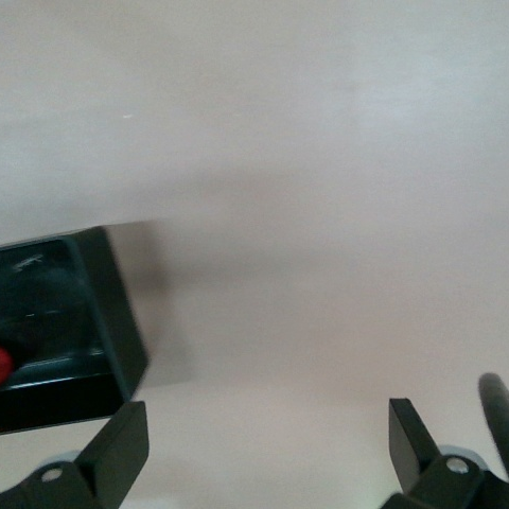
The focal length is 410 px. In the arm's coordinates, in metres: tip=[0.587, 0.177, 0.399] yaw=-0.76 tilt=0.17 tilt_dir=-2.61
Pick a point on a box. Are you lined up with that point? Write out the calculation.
Box: pixel (112, 317)
Spot straight below the gripper: (297, 219)
Gap right in the image ~ -0.231 m
Gap up in the image ~ -0.109 m
Image right, in the arm's axes = (cos(yaw), sin(yaw)) = (cos(-0.76), sin(-0.76)) = (0.725, -0.689)
Image up, in the arm's axes = (-sin(yaw), cos(yaw)) = (0.689, 0.725)
Move = gap right * image right + gap up * image up = -0.231 * (0.725, -0.689) + (-0.109) * (0.689, 0.725) = (-0.243, 0.080) m
New position = tip + move = (0.587, 0.177) + (-0.243, 0.080) = (0.344, 0.257) m
Length of the move = sqrt((-0.243)**2 + 0.080**2) = 0.256 m
Lined up (within 0.02 m)? 0.256 >= 0.02, so no
